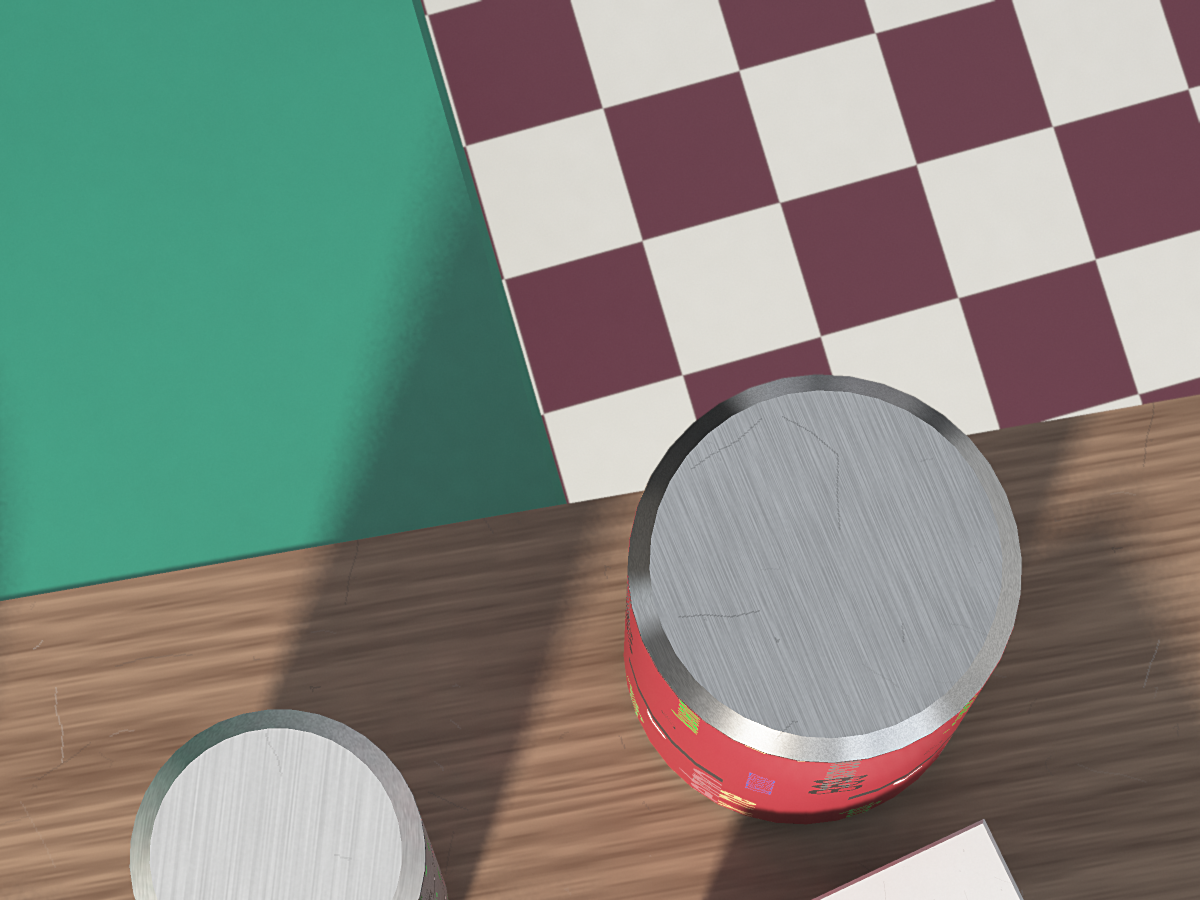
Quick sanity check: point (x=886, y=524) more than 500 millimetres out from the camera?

yes

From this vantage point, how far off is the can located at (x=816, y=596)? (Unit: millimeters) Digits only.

763

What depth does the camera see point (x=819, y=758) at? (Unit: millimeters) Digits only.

760

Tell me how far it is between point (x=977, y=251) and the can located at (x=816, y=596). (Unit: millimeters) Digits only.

951

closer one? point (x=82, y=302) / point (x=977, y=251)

point (x=82, y=302)

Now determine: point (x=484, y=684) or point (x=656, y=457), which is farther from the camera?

point (x=656, y=457)

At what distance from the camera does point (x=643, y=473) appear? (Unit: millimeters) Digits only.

1681

